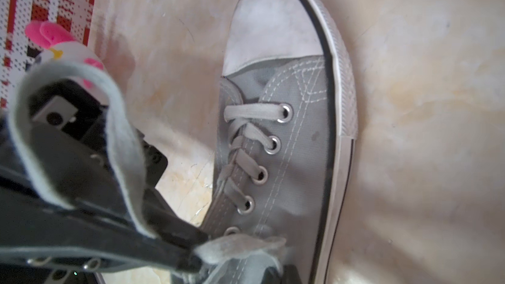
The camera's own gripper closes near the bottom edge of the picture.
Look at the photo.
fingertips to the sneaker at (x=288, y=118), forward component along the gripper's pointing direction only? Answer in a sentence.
The gripper's remaining advance to be level with the sneaker at (x=288, y=118) is 4.0cm.
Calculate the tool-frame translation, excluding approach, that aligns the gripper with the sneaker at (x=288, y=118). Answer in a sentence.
To line the gripper up with the sneaker at (x=288, y=118) in its own frame, it should move 0.4cm right and 6.2cm up.
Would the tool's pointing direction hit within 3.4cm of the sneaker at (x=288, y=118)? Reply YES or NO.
NO
